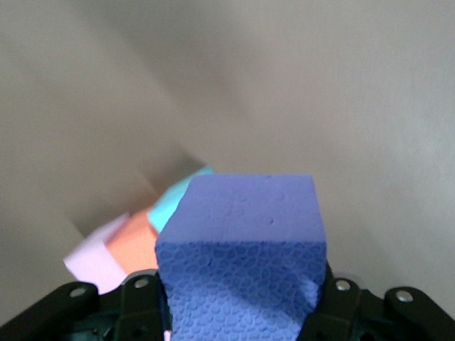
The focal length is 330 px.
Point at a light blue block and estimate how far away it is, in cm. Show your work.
Position in the image: (167, 204)
Opposite edges: (152, 224), (202, 168)
Size in the image = √((202 - 152)² + (224 - 168)²) = 75 px
Physical size ≈ 8.0 cm
Distance from the camera = focal length × physical size / size in the image = 330 × 8.0 / 75 = 35.2 cm
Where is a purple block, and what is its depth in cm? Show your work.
Position in the image: (241, 247)
Opposite edges: (158, 257), (325, 257)
Size in the image = 325 - 158 = 167 px
Physical size ≈ 5.8 cm
Distance from the camera = focal length × physical size / size in the image = 330 × 5.8 / 167 = 11.5 cm
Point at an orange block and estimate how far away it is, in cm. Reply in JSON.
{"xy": [130, 246], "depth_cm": 34.2}
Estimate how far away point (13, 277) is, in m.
0.46
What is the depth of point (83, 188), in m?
0.40
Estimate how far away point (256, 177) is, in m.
0.17
